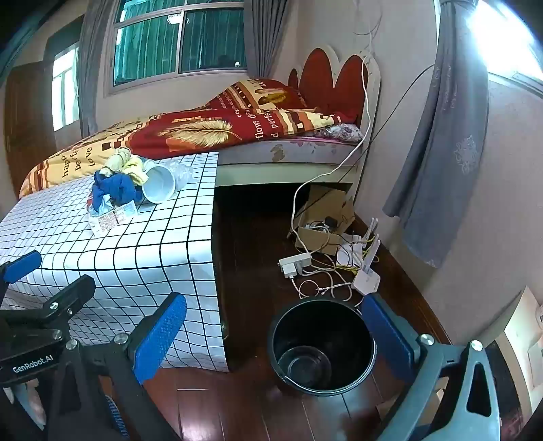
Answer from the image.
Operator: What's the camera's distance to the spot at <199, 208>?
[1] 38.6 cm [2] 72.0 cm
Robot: [1]
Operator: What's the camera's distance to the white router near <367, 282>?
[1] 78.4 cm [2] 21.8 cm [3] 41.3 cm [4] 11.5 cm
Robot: [1]
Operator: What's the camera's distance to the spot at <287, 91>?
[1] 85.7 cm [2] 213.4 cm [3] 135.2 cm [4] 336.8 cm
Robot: [3]
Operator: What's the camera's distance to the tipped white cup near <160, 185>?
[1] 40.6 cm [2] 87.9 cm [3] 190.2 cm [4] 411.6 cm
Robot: [1]
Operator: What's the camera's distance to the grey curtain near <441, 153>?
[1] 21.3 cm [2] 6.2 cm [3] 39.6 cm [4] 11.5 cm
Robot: [3]
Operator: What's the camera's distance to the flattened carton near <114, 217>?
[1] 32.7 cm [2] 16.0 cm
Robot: [1]
